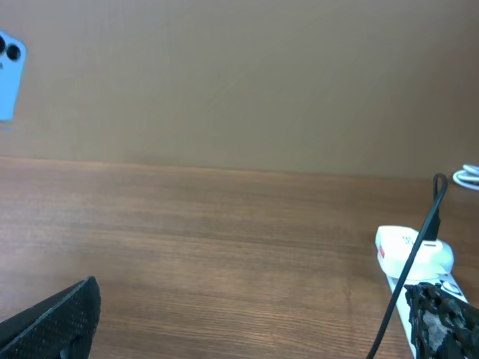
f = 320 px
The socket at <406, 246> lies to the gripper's right.
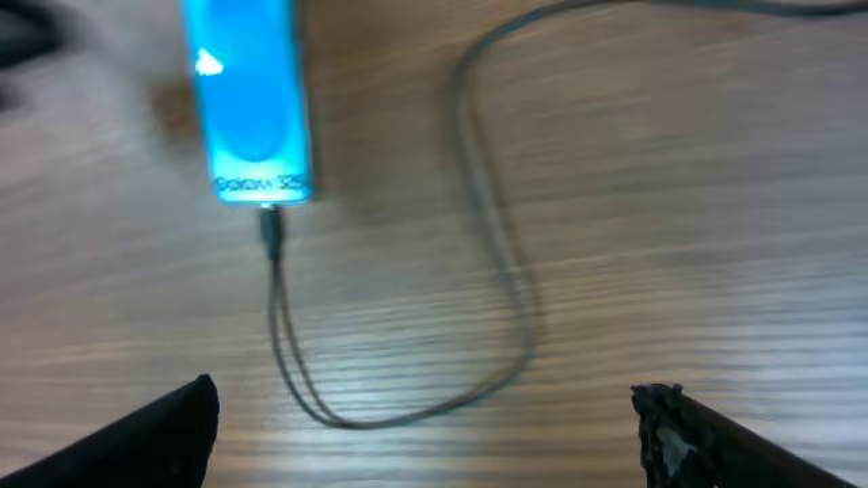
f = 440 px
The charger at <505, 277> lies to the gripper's right.
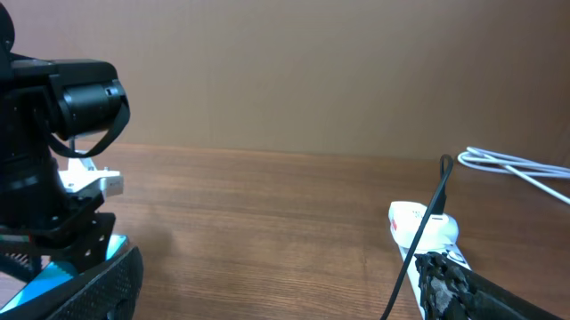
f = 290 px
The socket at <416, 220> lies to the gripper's right.
